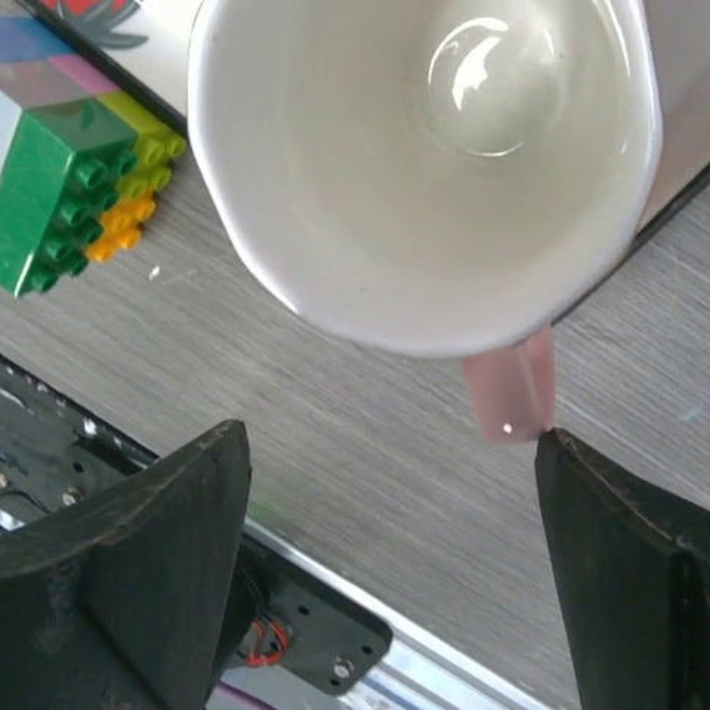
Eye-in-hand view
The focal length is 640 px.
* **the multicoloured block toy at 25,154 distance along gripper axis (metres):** 0.089
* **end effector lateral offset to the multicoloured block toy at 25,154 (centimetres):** left 11.1
